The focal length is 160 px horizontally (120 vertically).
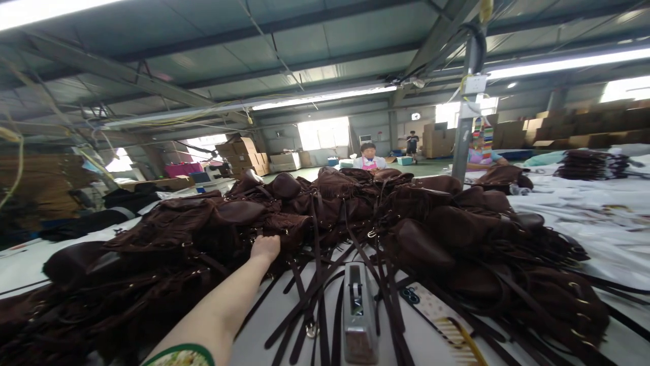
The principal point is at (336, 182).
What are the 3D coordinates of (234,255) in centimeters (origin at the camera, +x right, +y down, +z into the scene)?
(-35.5, 33.4, 55.2)

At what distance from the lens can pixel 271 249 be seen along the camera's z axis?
1.565ft

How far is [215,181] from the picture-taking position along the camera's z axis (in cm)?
251.2

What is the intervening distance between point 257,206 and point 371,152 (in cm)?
151.9

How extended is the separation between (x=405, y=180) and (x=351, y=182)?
0.358m

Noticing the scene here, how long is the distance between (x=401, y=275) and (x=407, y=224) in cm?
22.2

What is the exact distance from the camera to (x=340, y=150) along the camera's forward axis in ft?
22.425

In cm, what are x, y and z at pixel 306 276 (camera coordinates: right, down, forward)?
(-10.8, 44.2, 56.7)

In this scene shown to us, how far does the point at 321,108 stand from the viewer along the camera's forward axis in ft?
18.121

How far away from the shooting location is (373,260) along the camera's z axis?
0.596 m

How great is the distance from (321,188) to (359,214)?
27.9 centimetres

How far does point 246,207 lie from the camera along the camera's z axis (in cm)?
65.3

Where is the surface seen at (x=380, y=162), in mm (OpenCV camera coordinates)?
(582, -359, 2095)

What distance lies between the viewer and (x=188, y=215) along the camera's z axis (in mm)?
527

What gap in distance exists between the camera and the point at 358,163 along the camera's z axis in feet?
6.506

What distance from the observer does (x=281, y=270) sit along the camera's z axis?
594mm
